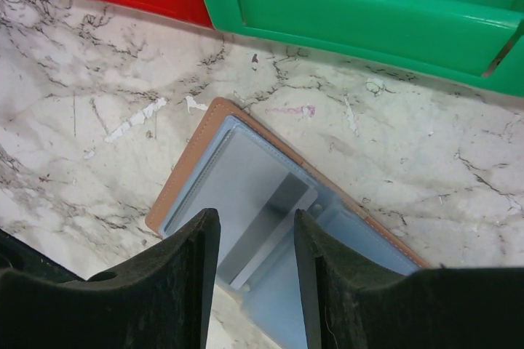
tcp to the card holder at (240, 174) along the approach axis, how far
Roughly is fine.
Roughly 3 centimeters.
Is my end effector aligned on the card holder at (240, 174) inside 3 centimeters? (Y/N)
Y.
